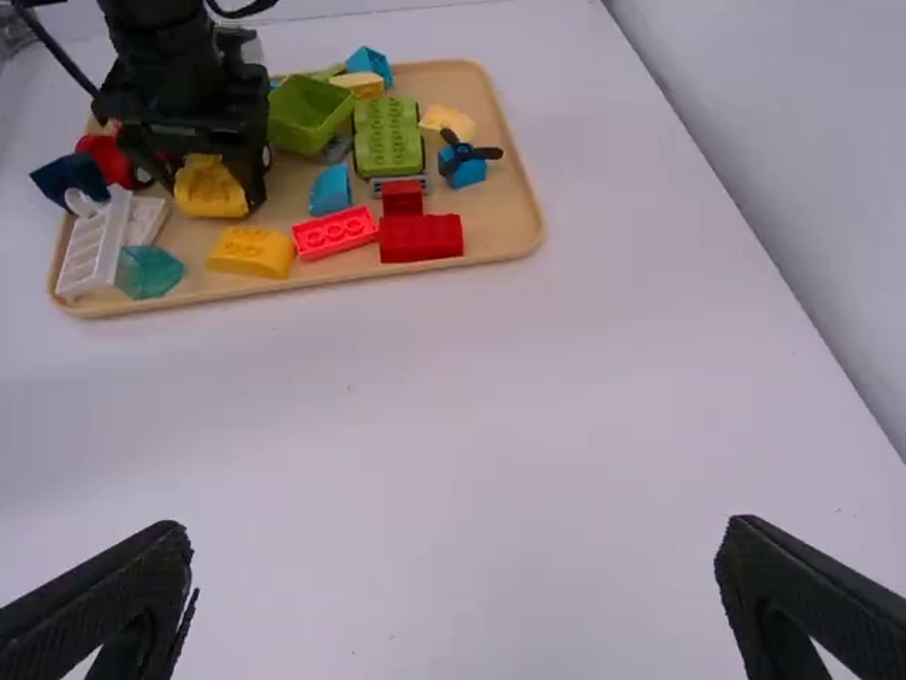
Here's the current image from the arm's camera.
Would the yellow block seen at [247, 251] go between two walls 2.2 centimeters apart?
Nope
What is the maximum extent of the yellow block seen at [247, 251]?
Roughly 5.7 centimeters
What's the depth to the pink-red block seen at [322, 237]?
Roughly 43.1 centimeters
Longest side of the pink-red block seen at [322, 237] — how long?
Roughly 6.4 centimeters
